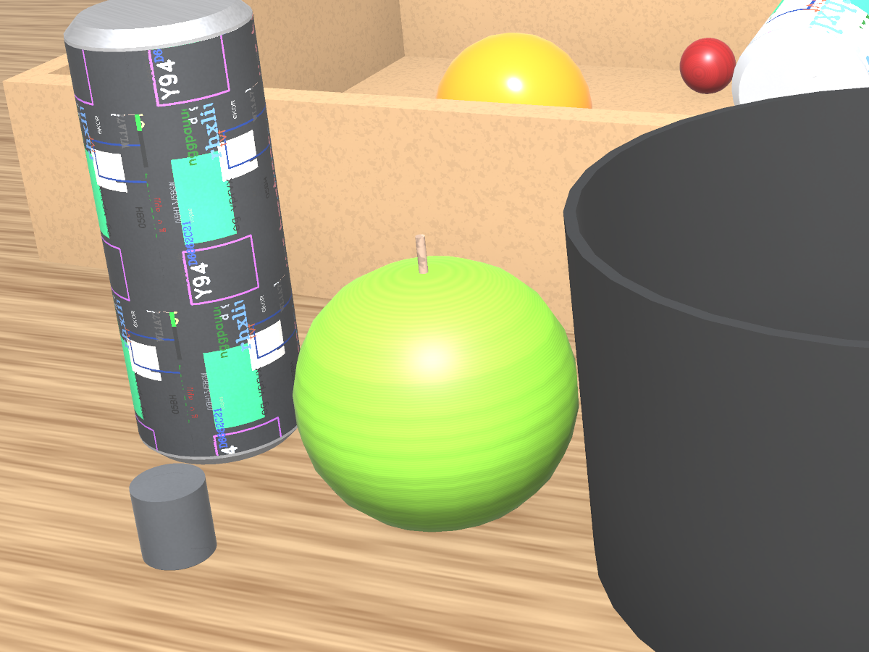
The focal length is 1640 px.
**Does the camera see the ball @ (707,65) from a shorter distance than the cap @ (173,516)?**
No

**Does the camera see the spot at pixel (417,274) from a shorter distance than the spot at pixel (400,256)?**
Yes

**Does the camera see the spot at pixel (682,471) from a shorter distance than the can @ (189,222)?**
Yes

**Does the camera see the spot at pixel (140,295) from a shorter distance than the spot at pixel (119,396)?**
Yes

